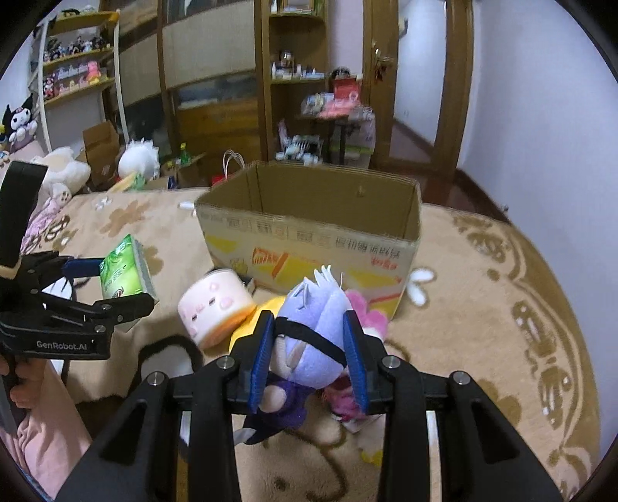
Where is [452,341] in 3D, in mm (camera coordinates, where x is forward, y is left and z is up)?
(222, -163, -96)

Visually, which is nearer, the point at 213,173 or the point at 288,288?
the point at 288,288

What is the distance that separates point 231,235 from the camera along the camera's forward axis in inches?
10.01

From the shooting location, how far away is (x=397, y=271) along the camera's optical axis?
0.20m

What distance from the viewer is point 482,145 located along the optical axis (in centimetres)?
135.9

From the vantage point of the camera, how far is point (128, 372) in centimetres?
19.6

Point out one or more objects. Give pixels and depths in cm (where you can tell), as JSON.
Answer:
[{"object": "open cardboard box", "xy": [309, 231], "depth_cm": 21.0}, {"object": "pink plush", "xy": [367, 313]}, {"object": "small plush doll", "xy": [309, 343], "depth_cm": 10.5}]

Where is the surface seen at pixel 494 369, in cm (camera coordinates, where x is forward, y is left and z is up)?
(18.5, -21.0, -12.9)

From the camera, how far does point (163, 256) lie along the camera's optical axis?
0.35 meters

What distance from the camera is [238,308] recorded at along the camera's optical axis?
0.21 m

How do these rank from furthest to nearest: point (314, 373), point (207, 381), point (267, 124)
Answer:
point (267, 124), point (314, 373), point (207, 381)

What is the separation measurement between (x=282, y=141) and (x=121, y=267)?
1.42 m

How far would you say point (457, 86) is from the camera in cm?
127.8

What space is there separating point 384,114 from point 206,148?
1.38 metres

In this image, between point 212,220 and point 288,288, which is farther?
point 288,288

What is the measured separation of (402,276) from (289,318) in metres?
0.13

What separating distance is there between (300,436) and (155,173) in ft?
4.18

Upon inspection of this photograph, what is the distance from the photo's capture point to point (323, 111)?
1055 millimetres
